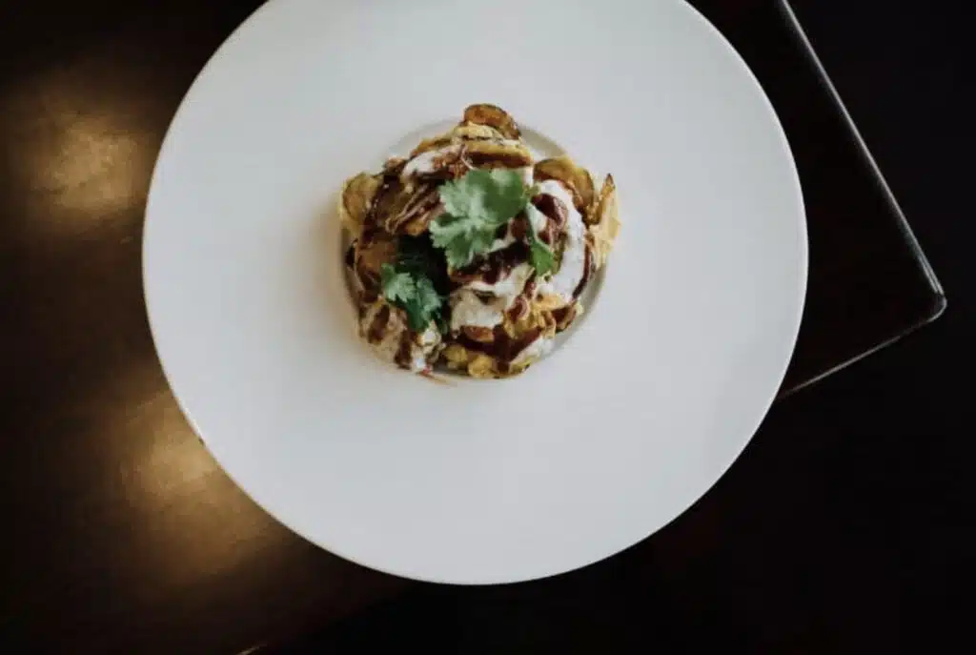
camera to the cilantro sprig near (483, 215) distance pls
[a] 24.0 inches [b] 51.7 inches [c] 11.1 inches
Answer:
[a] 24.0 inches
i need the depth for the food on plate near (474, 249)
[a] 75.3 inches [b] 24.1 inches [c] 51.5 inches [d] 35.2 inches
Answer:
[b] 24.1 inches
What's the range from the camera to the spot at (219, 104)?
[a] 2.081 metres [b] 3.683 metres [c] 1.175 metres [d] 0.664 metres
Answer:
[d] 0.664 metres
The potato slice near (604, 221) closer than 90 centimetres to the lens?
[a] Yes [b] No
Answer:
[a] Yes
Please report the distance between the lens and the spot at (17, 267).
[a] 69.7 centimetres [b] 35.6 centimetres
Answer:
[a] 69.7 centimetres
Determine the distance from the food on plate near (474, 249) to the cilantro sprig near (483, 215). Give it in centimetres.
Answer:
1.4 centimetres
